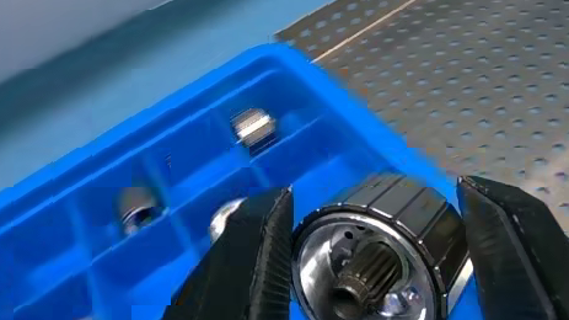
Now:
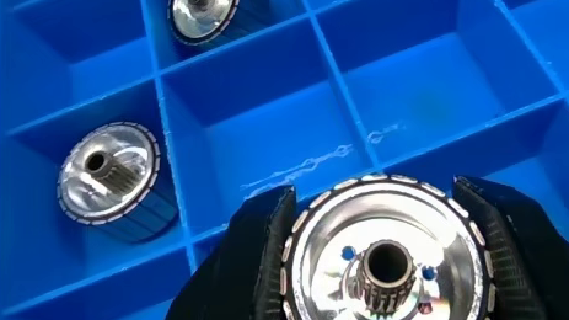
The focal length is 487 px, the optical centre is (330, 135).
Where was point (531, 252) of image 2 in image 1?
on the gripper
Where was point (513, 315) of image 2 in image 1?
on the gripper
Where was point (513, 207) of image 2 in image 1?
on the gripper
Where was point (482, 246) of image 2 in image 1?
on the gripper
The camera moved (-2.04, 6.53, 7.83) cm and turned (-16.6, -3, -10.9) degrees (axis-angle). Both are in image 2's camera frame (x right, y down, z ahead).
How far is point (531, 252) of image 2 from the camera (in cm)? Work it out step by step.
Same point in image 1: it moves with the camera, so can't triangulate
Depth ≈ 7.3 cm
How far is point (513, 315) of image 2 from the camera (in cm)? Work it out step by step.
Same point in image 1: it moves with the camera, so can't triangulate
Depth ≈ 7.6 cm
